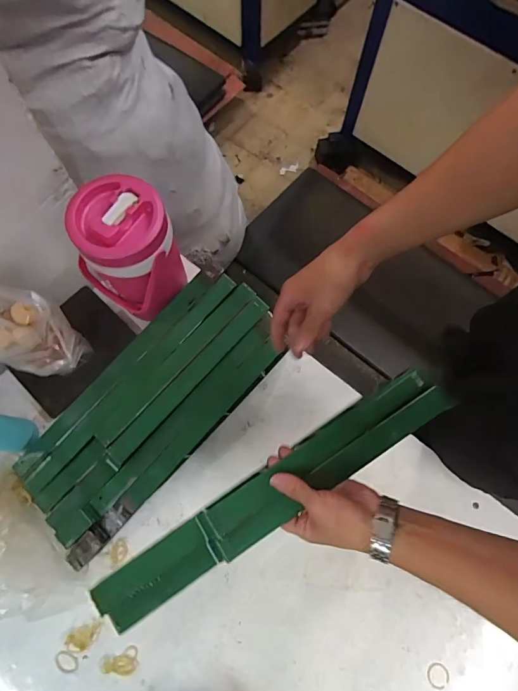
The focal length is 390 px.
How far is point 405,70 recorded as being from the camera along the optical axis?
124.6 cm

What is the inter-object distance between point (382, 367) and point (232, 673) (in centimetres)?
100.5

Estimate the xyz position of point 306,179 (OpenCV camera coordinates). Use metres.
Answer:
(0.185, -0.644, 1.529)

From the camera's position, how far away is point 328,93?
188.0 cm

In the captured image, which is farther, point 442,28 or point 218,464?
point 442,28

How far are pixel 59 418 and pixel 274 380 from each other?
373mm

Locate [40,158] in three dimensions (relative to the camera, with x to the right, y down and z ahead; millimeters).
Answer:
(-372, -318, 672)

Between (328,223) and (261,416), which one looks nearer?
(261,416)

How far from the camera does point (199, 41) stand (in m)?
1.894

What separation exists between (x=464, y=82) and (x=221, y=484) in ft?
4.512

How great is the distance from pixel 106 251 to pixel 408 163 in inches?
54.27

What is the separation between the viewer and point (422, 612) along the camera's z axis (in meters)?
0.620

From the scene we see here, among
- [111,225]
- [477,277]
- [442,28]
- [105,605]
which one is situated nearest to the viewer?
[105,605]

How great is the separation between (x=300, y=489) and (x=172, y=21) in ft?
7.024

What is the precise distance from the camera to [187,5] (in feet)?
5.848

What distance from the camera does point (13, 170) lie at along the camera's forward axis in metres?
0.666

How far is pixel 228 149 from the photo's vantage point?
1.769m

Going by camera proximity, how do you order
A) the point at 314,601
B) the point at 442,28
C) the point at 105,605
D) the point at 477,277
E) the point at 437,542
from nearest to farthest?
the point at 437,542 → the point at 105,605 → the point at 314,601 → the point at 442,28 → the point at 477,277

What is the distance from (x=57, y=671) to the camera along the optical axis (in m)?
0.576

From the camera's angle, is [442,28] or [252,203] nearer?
[442,28]

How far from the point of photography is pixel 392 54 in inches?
47.85

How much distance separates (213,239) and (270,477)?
824mm

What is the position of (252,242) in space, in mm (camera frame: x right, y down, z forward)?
(-25, -385, 1478)
